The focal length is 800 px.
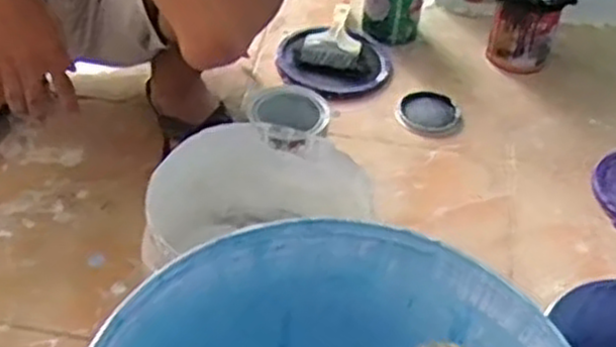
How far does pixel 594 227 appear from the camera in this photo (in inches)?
42.17

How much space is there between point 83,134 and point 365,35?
501mm

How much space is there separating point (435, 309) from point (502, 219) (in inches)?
19.73

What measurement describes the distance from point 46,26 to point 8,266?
11.49 inches

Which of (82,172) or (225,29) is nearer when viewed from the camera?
(225,29)

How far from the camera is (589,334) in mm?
830

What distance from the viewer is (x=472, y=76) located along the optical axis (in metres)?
1.284

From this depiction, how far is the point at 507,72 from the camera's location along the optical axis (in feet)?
4.241

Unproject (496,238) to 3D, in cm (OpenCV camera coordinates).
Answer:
(25.2, 8.7, 106.5)

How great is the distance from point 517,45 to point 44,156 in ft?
2.426

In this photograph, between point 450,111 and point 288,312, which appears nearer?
point 288,312

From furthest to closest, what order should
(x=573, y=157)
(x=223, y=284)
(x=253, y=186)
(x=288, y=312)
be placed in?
(x=573, y=157) > (x=253, y=186) > (x=288, y=312) > (x=223, y=284)

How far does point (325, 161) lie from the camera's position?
90.1 cm

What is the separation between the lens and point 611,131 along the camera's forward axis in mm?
1234

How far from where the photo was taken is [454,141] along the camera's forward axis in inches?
46.12

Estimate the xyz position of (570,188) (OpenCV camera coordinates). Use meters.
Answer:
(0.374, 0.021, 1.132)

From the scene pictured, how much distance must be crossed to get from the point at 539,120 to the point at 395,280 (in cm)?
71.2

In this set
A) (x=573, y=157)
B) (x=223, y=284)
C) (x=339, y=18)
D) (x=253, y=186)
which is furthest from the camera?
(x=339, y=18)

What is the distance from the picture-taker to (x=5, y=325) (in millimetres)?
904

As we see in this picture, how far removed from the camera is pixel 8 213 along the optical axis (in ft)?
3.356

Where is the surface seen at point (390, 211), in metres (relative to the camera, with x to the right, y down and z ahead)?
(0.116, 0.053, 1.122)

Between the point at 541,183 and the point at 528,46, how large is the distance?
26.5 centimetres
